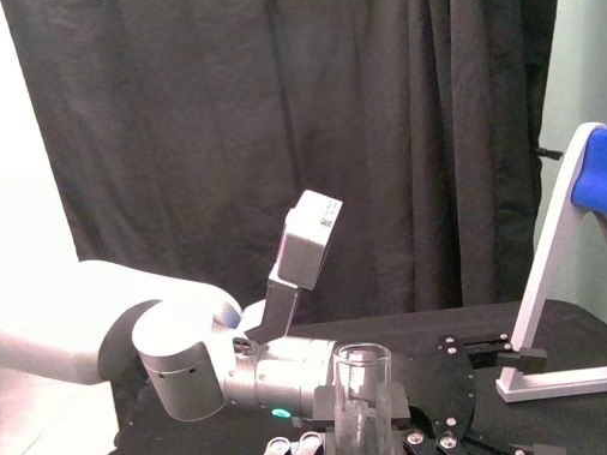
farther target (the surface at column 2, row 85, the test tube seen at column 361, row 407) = surface at column 2, row 85
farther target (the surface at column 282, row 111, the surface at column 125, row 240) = surface at column 125, row 240
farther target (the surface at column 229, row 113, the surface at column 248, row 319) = surface at column 229, row 113
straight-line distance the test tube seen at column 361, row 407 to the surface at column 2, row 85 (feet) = 5.3
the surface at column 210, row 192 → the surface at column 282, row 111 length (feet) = 0.9
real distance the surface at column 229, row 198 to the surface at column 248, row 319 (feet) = 3.1
